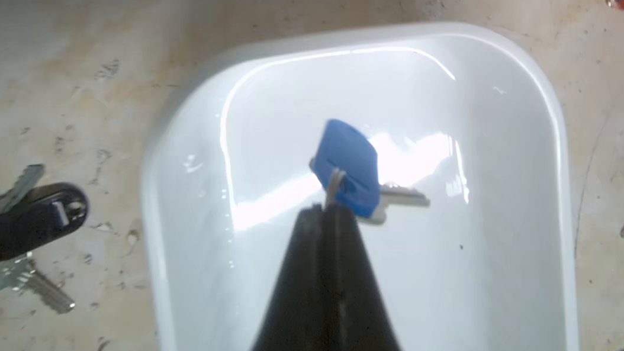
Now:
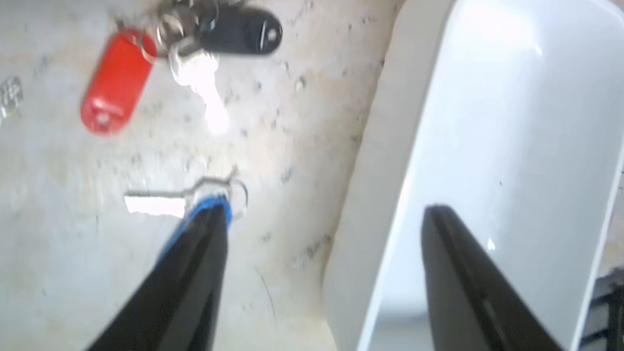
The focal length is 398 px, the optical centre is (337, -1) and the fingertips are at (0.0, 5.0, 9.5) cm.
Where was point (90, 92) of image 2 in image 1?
out of view
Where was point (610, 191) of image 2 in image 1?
[561, 260]
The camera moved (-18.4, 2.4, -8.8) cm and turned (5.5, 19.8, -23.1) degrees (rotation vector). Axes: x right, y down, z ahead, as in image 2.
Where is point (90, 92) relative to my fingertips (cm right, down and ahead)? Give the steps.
Same point in image 1: out of view, so can't triangulate
Estimated depth ≈ 18.7 cm
Right of the camera ≈ -11.6 cm
Down from the camera ≈ 4.1 cm
From the fingertips = (right, down, depth) - fingertips = (-11.6, 4.1, 18.7) - (0.0, 5.0, 9.5) = (-11.6, -0.9, 9.2) cm
Between the fingers? no
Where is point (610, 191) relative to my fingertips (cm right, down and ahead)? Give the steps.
Same point in image 1: (561, 260)
Lens distortion: small
With the camera's turn undone = (561, 260) rotated by (-5.5, -19.8, 23.1) degrees = (296, 335)
Shift in x = 296 - 610 = -314 px
Pixels from centre = 296 - 337 = -41 px
Depth = (focal length · move right - pixels from centre · move ahead) / shift = (398 · (-18.4) - (-41) · (-8.8)) / (-314) = (-7323.2 - 360.8) / (-314) = -7684 / (-314) = 24.5 cm
Right of the camera ≈ 16.9 cm
Down from the camera ≈ 11.1 cm
From the fingertips = (right, down, depth) - fingertips = (16.9, 11.1, 24.5) - (0.0, 5.0, 9.5) = (16.9, 6.1, 15.0) cm
Between the fingers? no
